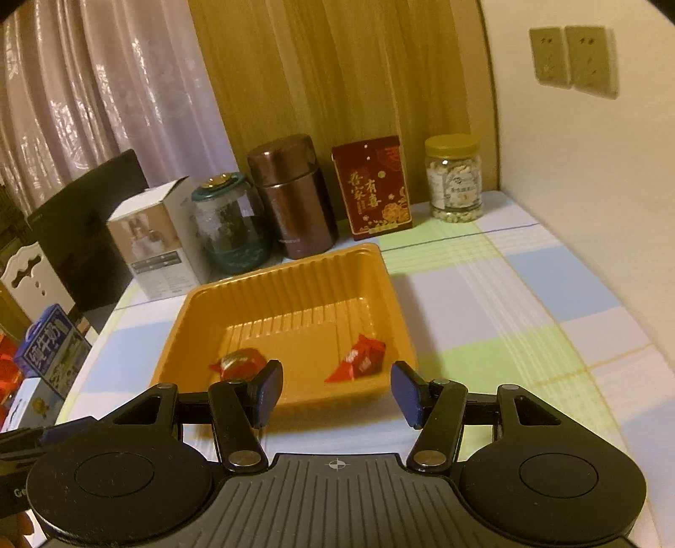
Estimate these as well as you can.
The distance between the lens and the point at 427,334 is 13.6 inches.
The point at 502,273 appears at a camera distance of 15.4 inches.
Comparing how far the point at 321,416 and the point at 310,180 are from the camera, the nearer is the point at 321,416.
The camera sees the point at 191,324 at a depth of 15.1 inches.
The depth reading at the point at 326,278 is 16.0 inches.
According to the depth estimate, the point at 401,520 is 1.6 inches from the camera.
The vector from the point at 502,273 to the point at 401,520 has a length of 16.3 inches.
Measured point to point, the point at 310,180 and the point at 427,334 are 11.4 inches apart.
